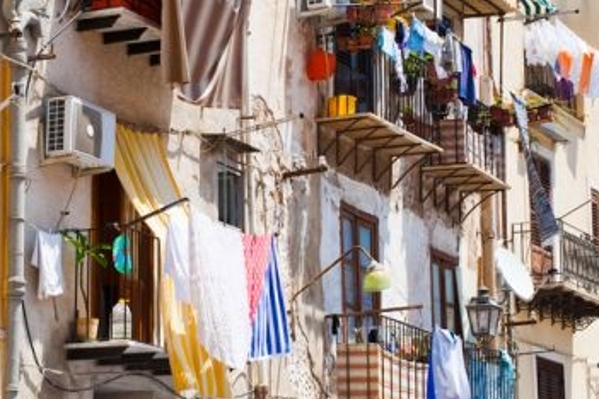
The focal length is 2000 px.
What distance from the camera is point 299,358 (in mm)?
23900

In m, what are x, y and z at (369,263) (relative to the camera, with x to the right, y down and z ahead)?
(0.90, 0.82, 25.79)

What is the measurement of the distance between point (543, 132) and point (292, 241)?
1006 cm

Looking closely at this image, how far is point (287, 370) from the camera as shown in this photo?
23.5m

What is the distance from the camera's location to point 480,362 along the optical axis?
91.0 ft

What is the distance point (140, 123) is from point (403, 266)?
7.27 m

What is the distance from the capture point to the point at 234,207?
22866 mm

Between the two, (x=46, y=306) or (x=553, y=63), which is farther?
(x=553, y=63)

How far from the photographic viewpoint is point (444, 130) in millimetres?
27652

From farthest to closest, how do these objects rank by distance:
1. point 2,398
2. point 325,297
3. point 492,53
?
point 492,53 > point 325,297 > point 2,398

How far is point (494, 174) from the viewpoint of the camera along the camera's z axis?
29.2m

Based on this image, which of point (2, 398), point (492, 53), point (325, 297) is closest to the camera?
point (2, 398)

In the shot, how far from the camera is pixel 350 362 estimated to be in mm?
24635

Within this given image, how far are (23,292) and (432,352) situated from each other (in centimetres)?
842

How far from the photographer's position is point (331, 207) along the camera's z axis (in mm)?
25192

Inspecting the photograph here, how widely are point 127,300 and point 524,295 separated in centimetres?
1102

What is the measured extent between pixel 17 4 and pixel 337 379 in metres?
7.77

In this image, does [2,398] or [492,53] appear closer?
[2,398]

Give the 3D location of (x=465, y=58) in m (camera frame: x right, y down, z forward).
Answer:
(2.34, -2.00, 28.49)

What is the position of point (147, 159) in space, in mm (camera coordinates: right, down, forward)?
(-1574, -416, 20667)

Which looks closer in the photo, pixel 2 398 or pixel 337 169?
pixel 2 398

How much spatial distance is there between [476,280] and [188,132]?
9225 mm

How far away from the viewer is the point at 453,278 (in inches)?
1144
